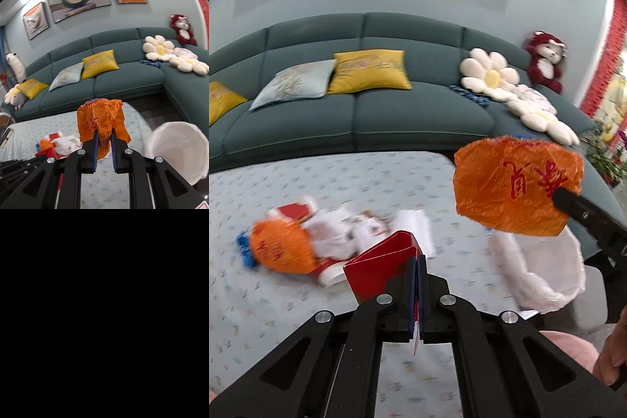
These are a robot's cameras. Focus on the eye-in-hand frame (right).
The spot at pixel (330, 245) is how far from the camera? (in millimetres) 251 mm
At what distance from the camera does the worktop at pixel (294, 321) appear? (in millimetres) 219 mm
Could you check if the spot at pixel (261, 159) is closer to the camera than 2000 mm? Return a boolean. true
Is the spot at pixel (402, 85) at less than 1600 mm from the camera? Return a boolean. true
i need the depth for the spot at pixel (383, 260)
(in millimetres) 126 mm
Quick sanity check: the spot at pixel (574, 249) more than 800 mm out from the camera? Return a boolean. false
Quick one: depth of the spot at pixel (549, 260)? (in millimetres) 453 mm
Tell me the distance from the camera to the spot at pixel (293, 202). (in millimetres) 352 mm
